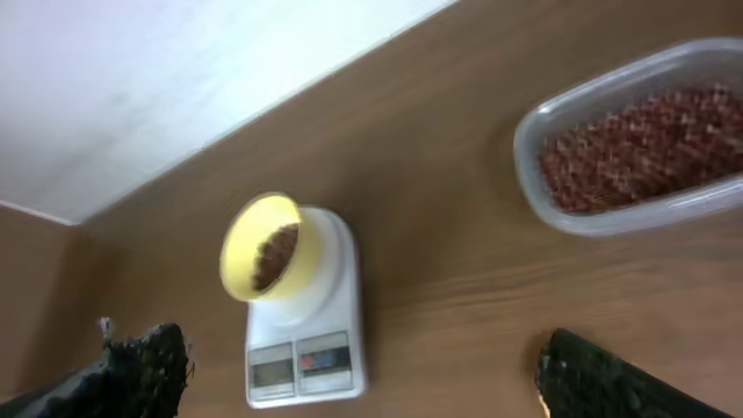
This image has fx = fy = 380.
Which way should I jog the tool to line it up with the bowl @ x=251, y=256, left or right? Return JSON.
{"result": "left"}
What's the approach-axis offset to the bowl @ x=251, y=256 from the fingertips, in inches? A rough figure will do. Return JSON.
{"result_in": 12}
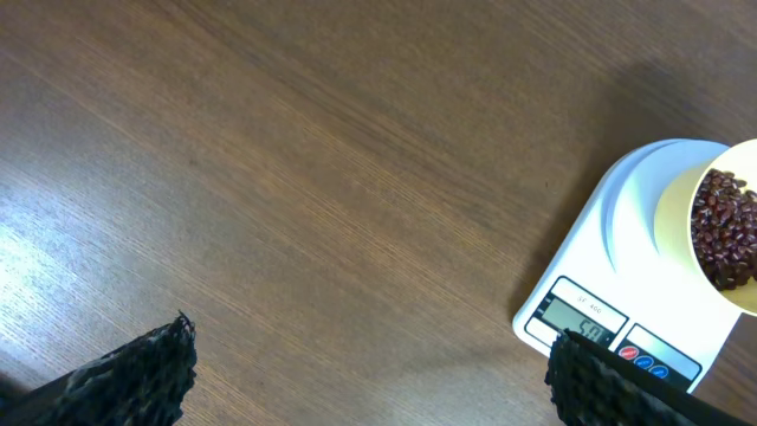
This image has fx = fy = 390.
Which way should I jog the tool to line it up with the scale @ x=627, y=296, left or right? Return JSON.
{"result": "right"}
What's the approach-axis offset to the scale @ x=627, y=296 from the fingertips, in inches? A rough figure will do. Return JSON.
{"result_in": 7}
